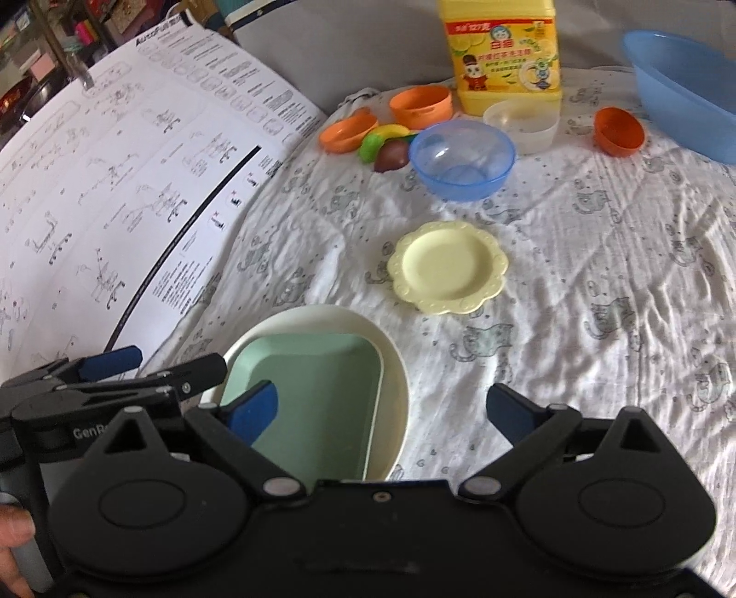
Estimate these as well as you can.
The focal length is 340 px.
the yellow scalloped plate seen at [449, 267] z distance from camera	29 cm
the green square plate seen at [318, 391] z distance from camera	26 cm
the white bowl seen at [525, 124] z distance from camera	37 cm
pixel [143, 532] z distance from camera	4 cm
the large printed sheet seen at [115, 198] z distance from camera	38 cm
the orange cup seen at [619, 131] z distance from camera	30 cm
